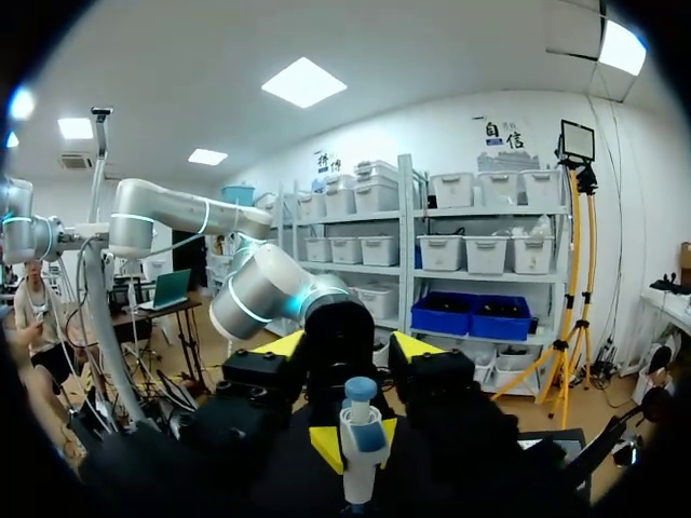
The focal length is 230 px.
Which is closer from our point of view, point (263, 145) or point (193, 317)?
point (193, 317)

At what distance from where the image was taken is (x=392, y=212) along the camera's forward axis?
162.6 cm

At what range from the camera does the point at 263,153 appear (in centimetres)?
337.4

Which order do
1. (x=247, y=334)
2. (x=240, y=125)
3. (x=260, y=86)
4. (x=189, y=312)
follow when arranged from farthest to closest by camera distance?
(x=189, y=312) > (x=240, y=125) > (x=260, y=86) > (x=247, y=334)

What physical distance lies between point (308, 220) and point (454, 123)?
1723mm

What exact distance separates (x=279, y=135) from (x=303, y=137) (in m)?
0.36

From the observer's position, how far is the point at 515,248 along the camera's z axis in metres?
1.10

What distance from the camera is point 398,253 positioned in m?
1.80

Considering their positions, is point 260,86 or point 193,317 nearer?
point 193,317

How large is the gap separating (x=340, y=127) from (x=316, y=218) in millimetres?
1347

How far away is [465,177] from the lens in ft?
4.23

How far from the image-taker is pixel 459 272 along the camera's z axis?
1.35m

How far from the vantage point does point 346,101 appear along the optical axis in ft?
6.71

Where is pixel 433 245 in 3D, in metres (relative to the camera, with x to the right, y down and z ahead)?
(0.539, -0.040, 1.411)

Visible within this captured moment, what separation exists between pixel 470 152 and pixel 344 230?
151.5 centimetres

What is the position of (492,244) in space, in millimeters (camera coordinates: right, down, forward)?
(842, -42, 1158)

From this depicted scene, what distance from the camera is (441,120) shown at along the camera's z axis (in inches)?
72.54

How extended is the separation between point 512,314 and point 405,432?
1.39m

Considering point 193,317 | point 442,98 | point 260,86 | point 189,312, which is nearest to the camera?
point 193,317

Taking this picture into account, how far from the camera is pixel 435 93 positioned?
174.4 centimetres

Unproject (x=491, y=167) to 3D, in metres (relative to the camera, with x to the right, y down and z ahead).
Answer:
(1.235, -0.731, 1.614)

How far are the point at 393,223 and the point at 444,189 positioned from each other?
0.76 m

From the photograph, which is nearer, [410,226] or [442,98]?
[410,226]
